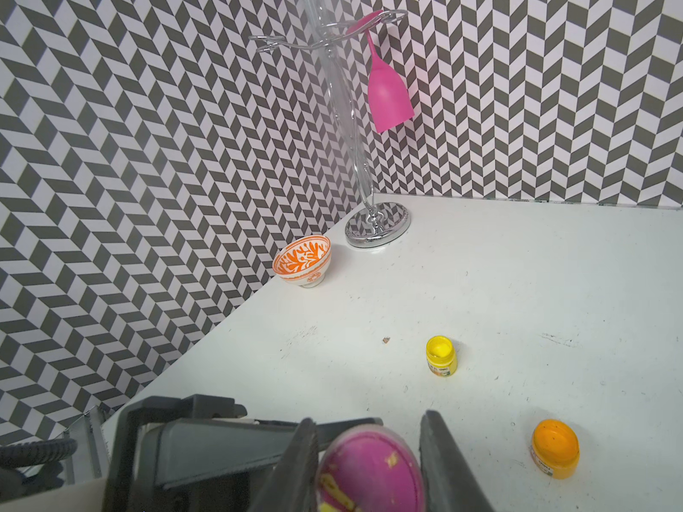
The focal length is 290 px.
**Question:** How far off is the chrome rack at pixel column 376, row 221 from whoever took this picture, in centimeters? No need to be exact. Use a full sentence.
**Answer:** Seen from the camera, the chrome rack at pixel column 376, row 221 lies at a depth of 62 cm.

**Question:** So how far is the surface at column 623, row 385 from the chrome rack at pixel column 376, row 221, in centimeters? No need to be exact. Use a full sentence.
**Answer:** The estimated distance from the chrome rack at pixel column 376, row 221 to the surface at column 623, row 385 is 45 cm.

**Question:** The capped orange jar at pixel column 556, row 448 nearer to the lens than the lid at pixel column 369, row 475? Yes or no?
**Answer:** No.

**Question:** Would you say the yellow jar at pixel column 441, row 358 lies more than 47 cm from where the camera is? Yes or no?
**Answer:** No.

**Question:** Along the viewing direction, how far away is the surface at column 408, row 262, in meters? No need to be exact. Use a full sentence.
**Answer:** Along the camera's viewing axis, the surface at column 408, row 262 is 0.52 m out.

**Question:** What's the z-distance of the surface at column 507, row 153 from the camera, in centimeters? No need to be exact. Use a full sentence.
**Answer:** From the lens, the surface at column 507, row 153 is about 53 cm away.

